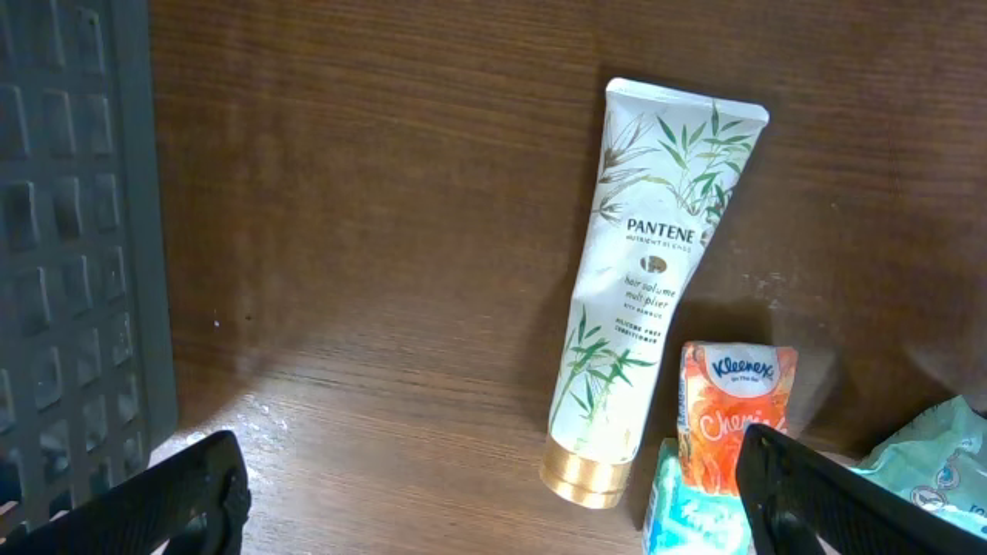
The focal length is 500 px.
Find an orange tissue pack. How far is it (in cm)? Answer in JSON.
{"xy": [737, 375], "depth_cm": 25.0}
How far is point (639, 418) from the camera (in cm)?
25.1
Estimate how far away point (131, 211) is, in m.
0.27
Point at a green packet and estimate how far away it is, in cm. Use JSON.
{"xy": [927, 464], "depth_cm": 24.4}
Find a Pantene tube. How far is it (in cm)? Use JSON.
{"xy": [680, 136], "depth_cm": 23.4}
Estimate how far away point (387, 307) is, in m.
0.30
